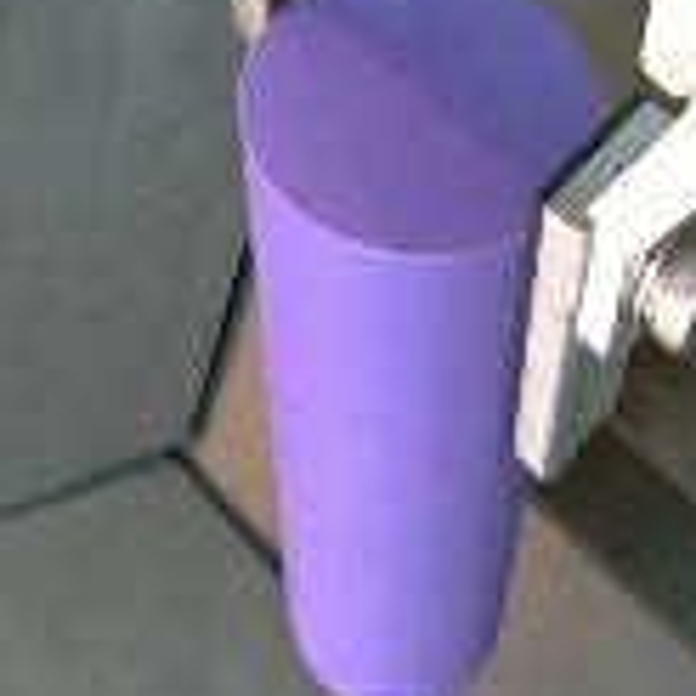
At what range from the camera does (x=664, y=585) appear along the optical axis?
1.048 feet

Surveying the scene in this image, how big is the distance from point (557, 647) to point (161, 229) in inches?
9.79

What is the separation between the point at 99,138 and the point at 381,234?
362mm

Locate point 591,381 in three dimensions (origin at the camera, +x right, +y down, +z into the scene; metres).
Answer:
(0.034, 0.004, 0.121)

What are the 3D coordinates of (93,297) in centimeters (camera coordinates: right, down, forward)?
(-13.2, -1.9, 46.8)

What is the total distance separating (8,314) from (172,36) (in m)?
0.140

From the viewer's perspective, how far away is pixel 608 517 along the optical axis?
0.335m

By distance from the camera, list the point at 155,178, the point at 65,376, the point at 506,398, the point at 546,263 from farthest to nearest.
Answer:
the point at 65,376 → the point at 155,178 → the point at 506,398 → the point at 546,263

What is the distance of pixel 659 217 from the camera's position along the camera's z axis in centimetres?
9.9

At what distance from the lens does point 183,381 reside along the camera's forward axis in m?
0.487

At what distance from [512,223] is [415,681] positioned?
9.1 cm

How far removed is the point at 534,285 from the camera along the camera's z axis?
115 millimetres

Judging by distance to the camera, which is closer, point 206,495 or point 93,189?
point 93,189

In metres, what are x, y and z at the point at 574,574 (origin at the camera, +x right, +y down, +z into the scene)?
(0.098, 0.074, 0.374)

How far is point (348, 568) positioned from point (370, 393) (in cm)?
3.9

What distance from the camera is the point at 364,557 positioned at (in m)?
0.150

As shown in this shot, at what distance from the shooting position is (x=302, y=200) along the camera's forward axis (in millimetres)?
112

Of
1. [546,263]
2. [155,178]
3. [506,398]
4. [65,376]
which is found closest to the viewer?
[546,263]

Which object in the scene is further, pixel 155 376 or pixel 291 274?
pixel 155 376

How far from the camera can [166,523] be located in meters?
0.488

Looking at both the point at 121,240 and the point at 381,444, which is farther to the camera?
the point at 121,240

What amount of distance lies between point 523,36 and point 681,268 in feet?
0.128

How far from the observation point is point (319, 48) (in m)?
0.129
